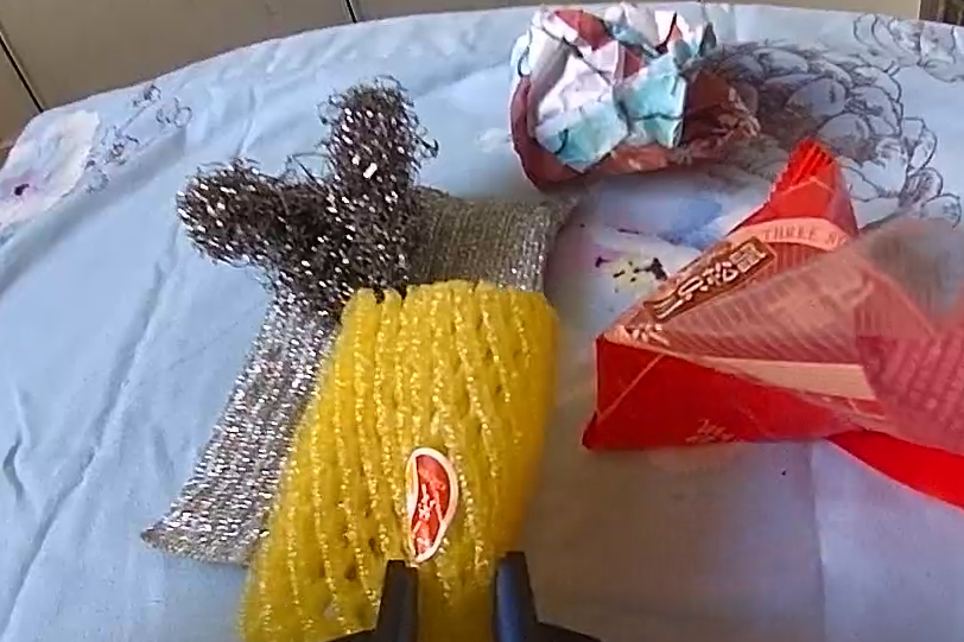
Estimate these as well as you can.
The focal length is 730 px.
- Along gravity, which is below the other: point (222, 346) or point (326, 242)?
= point (222, 346)
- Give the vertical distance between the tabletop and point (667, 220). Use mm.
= 0
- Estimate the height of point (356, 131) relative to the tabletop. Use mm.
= 43
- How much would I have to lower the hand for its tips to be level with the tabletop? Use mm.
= 17
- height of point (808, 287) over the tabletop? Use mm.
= 39
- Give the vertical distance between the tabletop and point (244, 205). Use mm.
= 40
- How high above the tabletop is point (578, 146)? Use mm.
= 20
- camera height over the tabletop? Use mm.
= 139
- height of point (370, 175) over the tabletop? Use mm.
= 37
